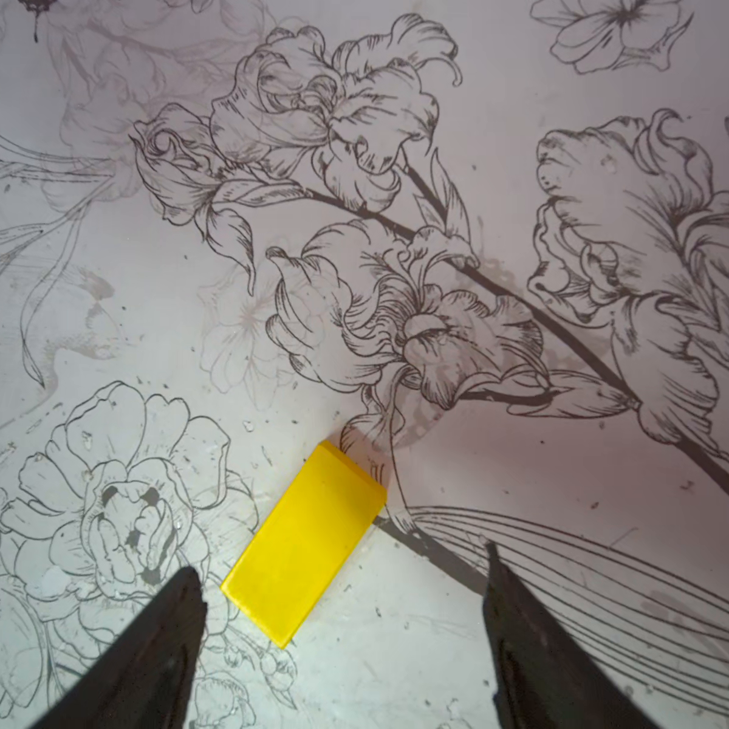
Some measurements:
Input: The yellow block seen at 304,542 is how far from the camera? Answer in a sentence.
Output: The yellow block seen at 304,542 is at a depth of 143 mm.
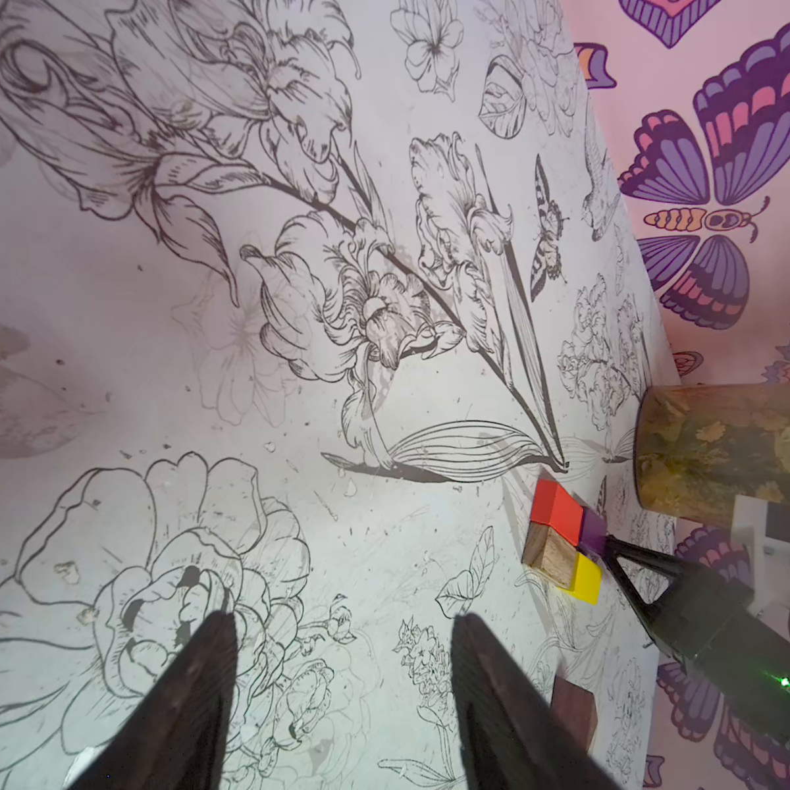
Input: The red block seen at 555,508 is how far from the camera? Answer in a sentence.
Output: The red block seen at 555,508 is at a depth of 321 mm.
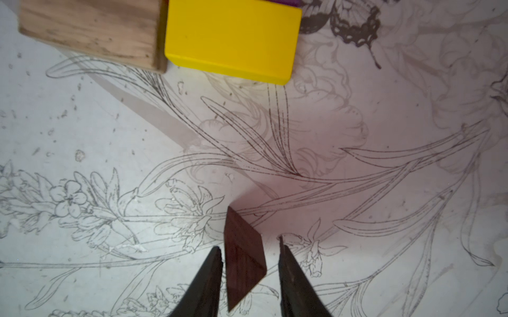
Input: The dark brown triangle seen at 246,263 is how far from the camera? Answer in a sentence.
Output: The dark brown triangle seen at 246,263 is at a depth of 87 mm.
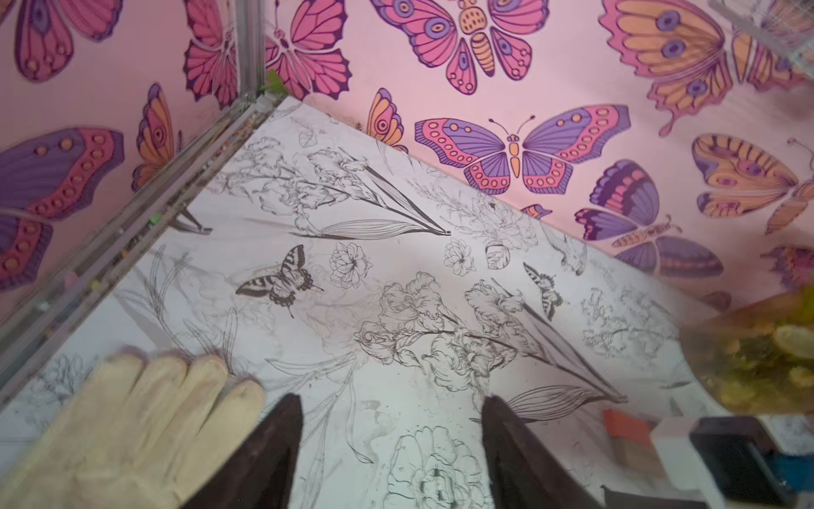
Input: The cream glove seen at 137,442 is how far from the camera? Answer in a sentence.
Output: The cream glove seen at 137,442 is at a depth of 216 mm.
